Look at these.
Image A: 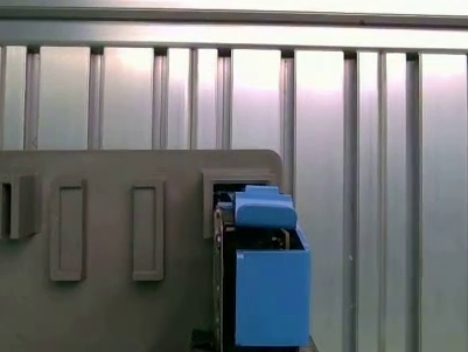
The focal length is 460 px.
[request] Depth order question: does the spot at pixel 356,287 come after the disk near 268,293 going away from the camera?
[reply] Yes.
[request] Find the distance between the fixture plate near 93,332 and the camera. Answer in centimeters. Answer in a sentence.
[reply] The scene depth at the fixture plate near 93,332 is 27.6 cm.
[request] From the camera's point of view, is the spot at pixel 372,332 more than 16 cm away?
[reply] Yes.
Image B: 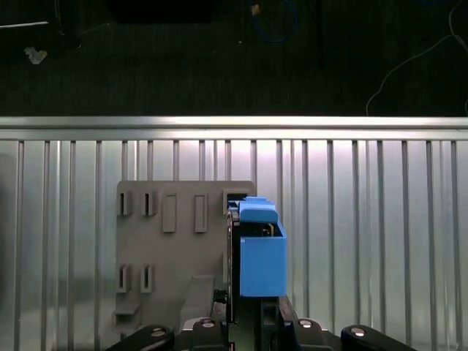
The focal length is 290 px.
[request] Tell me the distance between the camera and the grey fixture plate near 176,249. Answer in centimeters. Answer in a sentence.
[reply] From the viewpoint of this photo, the grey fixture plate near 176,249 is 42.8 cm away.
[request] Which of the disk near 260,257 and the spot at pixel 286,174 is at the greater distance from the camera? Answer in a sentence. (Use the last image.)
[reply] As for the disk near 260,257 and the spot at pixel 286,174, the farther away is the spot at pixel 286,174.
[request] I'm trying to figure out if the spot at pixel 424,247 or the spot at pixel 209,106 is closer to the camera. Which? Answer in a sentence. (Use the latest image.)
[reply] Checking the spot at pixel 424,247 against the spot at pixel 209,106, the one with less depth is the spot at pixel 424,247.
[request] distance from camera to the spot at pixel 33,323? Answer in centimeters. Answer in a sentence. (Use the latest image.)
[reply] Judging by eye, the spot at pixel 33,323 is 43.0 cm from the camera.
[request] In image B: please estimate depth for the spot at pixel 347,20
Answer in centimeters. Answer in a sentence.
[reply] The camera is separated from the spot at pixel 347,20 by 124.9 cm.
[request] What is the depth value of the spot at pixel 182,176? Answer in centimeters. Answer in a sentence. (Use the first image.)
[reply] The depth of the spot at pixel 182,176 is 27.6 cm.
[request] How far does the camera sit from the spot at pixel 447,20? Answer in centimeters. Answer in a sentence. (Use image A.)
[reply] From the lens, the spot at pixel 447,20 is about 29.1 cm away.
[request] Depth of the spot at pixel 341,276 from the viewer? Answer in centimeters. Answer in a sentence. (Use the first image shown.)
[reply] The scene depth at the spot at pixel 341,276 is 29.0 cm.
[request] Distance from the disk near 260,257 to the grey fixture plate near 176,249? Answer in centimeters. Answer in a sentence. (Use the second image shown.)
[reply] From the grey fixture plate near 176,249 to the disk near 260,257 it is 33.5 cm.
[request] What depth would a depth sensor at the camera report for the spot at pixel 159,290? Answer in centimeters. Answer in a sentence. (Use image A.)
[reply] Judging by eye, the spot at pixel 159,290 is 27.7 cm from the camera.
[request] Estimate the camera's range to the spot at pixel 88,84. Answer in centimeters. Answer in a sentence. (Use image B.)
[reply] Looking through the camera, the spot at pixel 88,84 is about 121.2 cm away.
